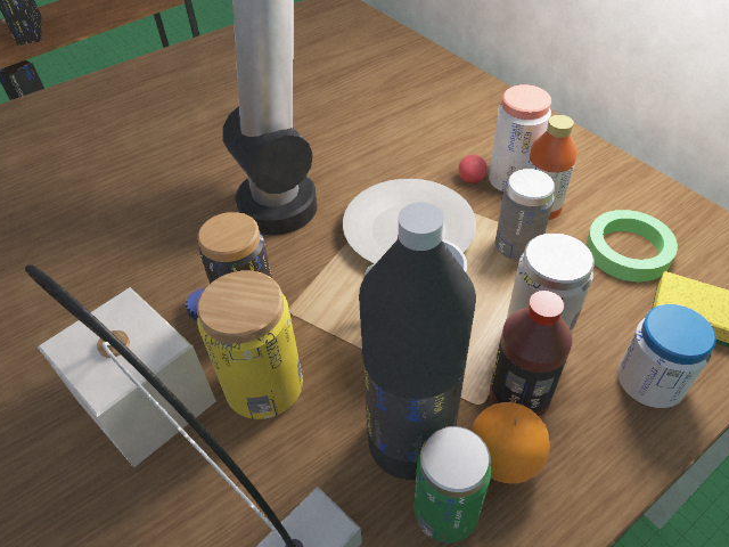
I'd like the distance from the camera to the surface at (525,354).

about 0.56 m

How far is the bottle at (532,353) from where the picture was taken?

about 0.56 m

I need to know: is the ball at (473,169) over 2 m from the camera? Reply YES or NO.

NO

